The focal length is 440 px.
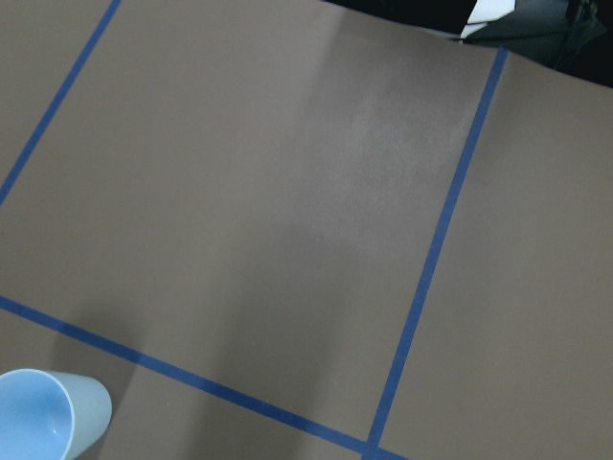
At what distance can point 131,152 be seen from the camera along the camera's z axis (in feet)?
1.41

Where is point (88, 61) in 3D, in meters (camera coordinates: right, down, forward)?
(-0.225, -0.172, 0.454)

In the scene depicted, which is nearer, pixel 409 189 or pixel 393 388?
pixel 393 388

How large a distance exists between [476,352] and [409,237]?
4.48 inches

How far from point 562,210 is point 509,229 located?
55 mm

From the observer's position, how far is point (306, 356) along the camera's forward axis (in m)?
0.38

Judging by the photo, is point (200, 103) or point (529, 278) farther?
point (200, 103)

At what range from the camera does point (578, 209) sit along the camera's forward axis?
408 mm

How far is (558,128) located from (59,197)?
483 millimetres

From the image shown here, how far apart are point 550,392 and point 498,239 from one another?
0.445 ft

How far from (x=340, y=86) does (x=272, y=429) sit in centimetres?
32.4

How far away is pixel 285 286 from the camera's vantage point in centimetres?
39.6

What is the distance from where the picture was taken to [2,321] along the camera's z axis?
39.2 cm

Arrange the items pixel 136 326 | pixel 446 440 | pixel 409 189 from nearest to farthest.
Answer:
1. pixel 446 440
2. pixel 136 326
3. pixel 409 189

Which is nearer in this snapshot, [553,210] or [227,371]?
[227,371]

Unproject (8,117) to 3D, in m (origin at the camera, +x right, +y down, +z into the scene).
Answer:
(-0.299, -0.111, 0.440)

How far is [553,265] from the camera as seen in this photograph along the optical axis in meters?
0.40

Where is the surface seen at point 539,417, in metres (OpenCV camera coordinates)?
(0.194, 0.157, 0.366)

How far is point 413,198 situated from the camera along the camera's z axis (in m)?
0.41

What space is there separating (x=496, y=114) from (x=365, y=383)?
0.933 ft

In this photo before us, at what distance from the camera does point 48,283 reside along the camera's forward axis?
39.9 cm

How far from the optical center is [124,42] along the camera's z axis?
0.46 metres

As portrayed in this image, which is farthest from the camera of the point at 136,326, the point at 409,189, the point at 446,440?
the point at 409,189
